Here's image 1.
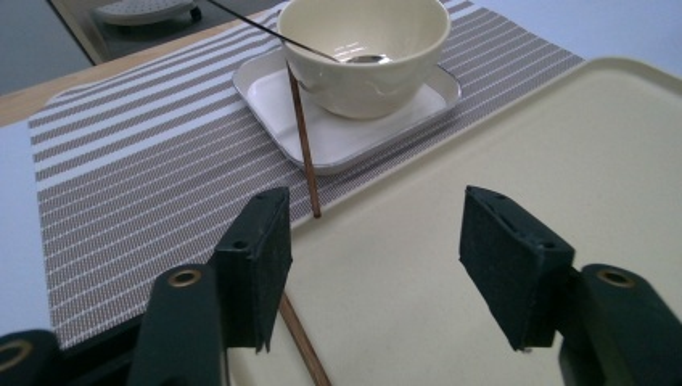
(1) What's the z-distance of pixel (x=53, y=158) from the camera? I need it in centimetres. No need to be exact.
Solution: 27 centimetres
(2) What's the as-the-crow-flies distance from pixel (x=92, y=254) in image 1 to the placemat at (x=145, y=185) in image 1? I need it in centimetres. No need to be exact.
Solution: 6 centimetres
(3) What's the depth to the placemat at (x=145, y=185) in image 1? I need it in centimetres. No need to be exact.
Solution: 25 centimetres
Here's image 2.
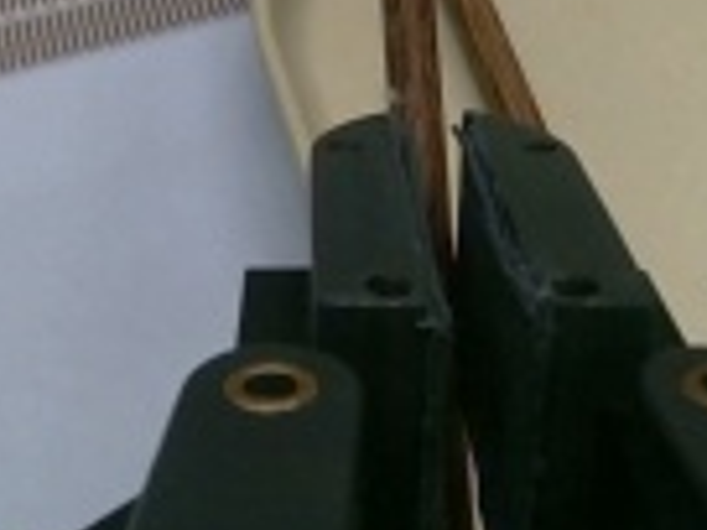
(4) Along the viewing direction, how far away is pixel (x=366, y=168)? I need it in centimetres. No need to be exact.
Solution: 9 centimetres
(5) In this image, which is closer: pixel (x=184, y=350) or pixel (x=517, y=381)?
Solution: pixel (x=517, y=381)
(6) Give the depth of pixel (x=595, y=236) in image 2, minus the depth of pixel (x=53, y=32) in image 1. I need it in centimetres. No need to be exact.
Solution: -98 centimetres
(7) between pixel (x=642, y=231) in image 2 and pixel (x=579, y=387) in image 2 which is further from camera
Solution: pixel (x=642, y=231) in image 2
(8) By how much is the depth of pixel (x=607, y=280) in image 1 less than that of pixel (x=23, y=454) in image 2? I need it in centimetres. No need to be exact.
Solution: 10 centimetres
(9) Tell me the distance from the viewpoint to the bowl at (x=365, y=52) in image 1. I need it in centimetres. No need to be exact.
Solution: 30 centimetres
